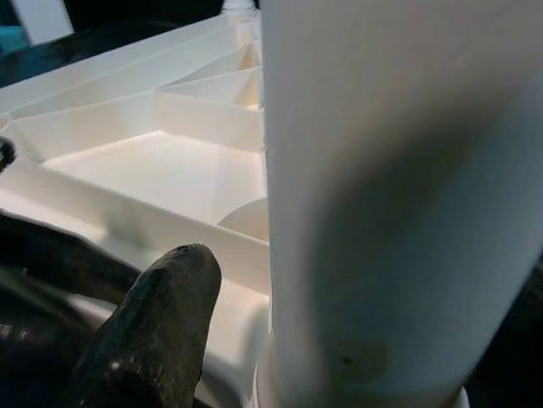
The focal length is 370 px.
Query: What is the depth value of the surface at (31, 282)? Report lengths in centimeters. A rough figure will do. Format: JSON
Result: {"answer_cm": 13}
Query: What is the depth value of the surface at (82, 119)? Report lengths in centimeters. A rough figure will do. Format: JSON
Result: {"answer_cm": 27}
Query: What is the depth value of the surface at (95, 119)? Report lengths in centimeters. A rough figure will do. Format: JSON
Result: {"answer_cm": 28}
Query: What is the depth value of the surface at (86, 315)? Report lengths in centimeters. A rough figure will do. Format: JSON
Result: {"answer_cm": 13}
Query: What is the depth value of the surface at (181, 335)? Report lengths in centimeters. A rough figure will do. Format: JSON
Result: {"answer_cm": 7}
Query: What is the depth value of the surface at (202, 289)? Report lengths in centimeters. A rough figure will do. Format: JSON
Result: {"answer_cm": 8}
